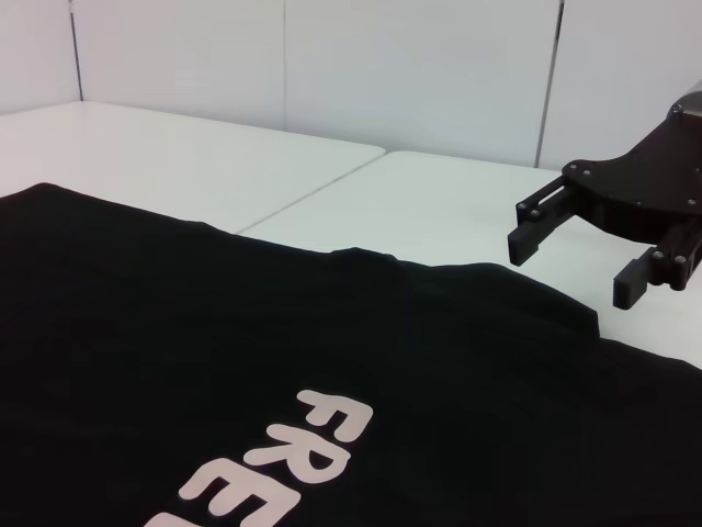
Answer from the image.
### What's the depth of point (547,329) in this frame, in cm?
44.5

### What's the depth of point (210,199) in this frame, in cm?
68.7

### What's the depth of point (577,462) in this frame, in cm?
33.2

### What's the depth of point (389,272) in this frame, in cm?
51.9

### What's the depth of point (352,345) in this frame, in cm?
42.5

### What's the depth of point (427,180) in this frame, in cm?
77.1

